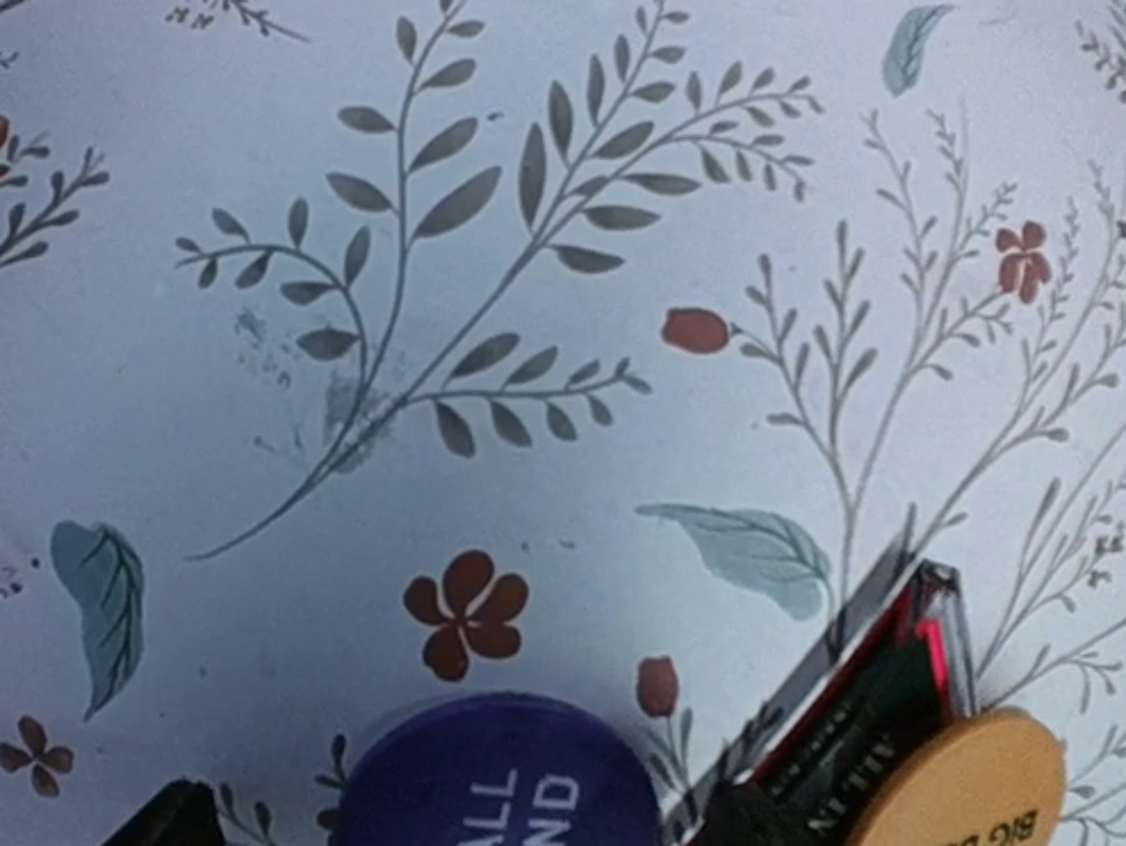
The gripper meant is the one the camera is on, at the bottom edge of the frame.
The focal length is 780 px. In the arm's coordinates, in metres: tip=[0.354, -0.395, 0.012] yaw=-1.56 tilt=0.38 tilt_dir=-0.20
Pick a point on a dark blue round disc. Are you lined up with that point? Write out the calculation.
Dark blue round disc: at (498, 819)
Going straight down, the gripper lands at: (459, 810)
Offset right in the picture ~ 0.006 m
Offset up in the picture ~ -0.002 m
Picture right, in the arm's axes = (cos(yaw), sin(yaw)) = (cos(-1.56), sin(-1.56)) = (0.011, -1.000)
Picture up, in the arm's axes = (-sin(yaw), cos(yaw)) = (1.000, 0.011)
Move = offset right * picture right + offset up * picture up = 0.006 * (0.011, -1.000) + (-0.002) * (1.000, 0.011) = (-0.002, -0.006) m
New position = tip + move = (0.354, -0.395) + (-0.002, -0.006) = (0.352, -0.401) m
Length of the move = sqrt((-0.002)**2 + (-0.006)**2) = 0.006 m
Lined up (within 0.02 m)? 0.006 < 0.02, so yes
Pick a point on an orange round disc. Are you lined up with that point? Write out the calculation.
Orange round disc: at (953, 835)
Going straight down, the gripper lands at: (459, 810)
Offset right in the picture ~ 0.078 m
Offset up in the picture ~ -0.013 m
Picture right, in the arm's axes = (cos(yaw), sin(yaw)) = (cos(-1.56), sin(-1.56)) = (0.011, -1.000)
Picture up, in the arm's axes = (-sin(yaw), cos(yaw)) = (1.000, 0.011)
Move = offset right * picture right + offset up * picture up = 0.078 * (0.011, -1.000) + (-0.013) * (1.000, 0.011) = (-0.012, -0.078) m
New position = tip + move = (0.354, -0.395) + (-0.012, -0.078) = (0.342, -0.473) m
Length of the move = sqrt((-0.012)**2 + (-0.078)**2) = 0.079 m
Lined up (within 0.02 m)? 0.079 >= 0.02, so no
